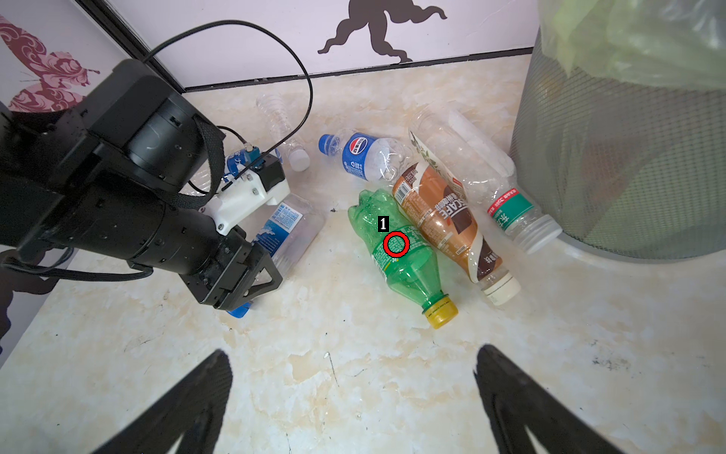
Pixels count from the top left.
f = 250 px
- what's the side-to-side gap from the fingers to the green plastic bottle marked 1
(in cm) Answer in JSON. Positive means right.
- {"right_cm": 4.9}
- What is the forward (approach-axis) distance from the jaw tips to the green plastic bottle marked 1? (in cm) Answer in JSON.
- {"answer_cm": 16.3}
